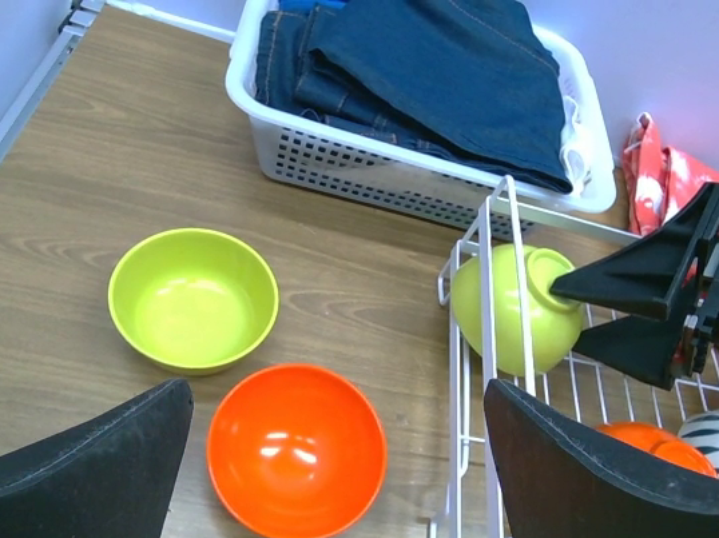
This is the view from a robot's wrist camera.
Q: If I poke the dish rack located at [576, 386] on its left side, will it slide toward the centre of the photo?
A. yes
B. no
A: B
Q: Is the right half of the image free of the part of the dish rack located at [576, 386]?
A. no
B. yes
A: A
